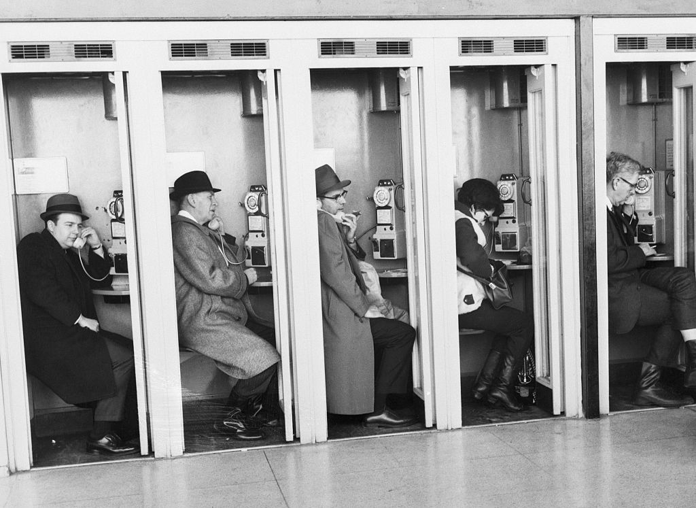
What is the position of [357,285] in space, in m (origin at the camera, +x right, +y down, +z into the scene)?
(0.05, 0.17, 4.63)

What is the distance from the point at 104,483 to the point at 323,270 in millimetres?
1552

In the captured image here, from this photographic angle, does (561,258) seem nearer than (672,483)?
No

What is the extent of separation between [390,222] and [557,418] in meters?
1.49

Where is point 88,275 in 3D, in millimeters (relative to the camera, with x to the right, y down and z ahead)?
(-1449, 117, 4676)

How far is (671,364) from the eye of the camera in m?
5.07

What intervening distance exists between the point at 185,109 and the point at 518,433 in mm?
2611

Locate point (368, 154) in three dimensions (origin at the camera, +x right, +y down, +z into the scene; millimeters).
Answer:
(124, -616, 5172)

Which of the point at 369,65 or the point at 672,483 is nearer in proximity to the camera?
the point at 672,483

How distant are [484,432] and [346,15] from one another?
2344mm

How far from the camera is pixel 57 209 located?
4.56 m

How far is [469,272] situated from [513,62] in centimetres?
119

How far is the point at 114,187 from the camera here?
4.68 m

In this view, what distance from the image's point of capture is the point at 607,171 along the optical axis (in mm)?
5004

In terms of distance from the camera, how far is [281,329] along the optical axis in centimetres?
445

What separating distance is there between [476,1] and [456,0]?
0.12 metres

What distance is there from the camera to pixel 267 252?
471 centimetres

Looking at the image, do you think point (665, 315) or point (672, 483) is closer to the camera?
point (672, 483)

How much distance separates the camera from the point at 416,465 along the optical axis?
161 inches

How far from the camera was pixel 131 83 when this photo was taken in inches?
163

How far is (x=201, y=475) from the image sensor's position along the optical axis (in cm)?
406
